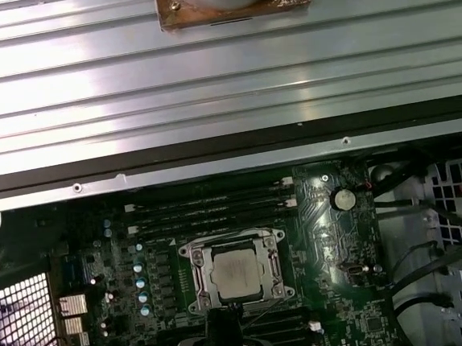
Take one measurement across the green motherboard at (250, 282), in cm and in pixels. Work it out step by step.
Physical size ≈ 28.8 cm
Edge pixels: (86, 301), (384, 267)
Size in the image = √((384 - 86)² + (301 - 267)²) = 300 px
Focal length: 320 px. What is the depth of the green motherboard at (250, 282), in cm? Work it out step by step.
Depth = focal length × physical size / size in the image = 320 × 28.8 / 300 = 30.7 cm
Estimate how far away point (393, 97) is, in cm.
33.6
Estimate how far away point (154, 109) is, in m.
0.341
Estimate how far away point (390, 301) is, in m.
0.300
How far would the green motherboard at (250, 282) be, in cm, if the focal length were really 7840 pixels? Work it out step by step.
Depth = focal length × physical size / size in the image = 7840 × 28.8 / 300 = 752.6 cm
